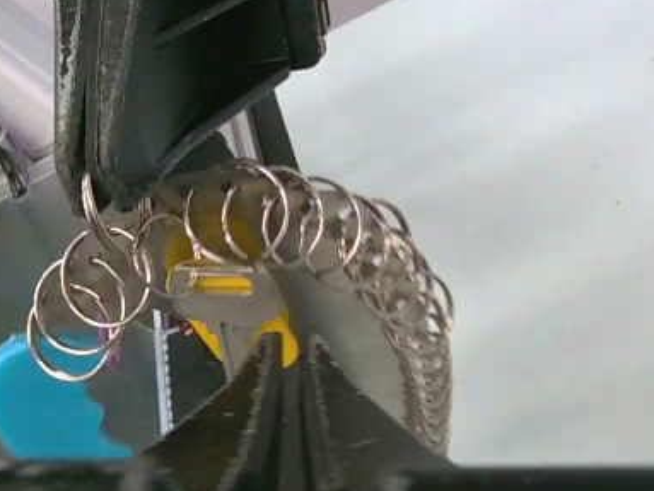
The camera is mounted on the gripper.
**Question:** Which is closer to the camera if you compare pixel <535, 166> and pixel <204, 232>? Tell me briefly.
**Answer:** Going with pixel <204, 232>.

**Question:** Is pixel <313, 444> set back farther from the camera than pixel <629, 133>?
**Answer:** no

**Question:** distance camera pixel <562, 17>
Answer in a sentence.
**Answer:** That's 24.2 inches.

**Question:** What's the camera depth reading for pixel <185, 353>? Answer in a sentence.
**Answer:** Its depth is about 21.9 inches.

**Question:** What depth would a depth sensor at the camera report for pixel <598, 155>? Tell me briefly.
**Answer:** Approximately 20.3 inches.

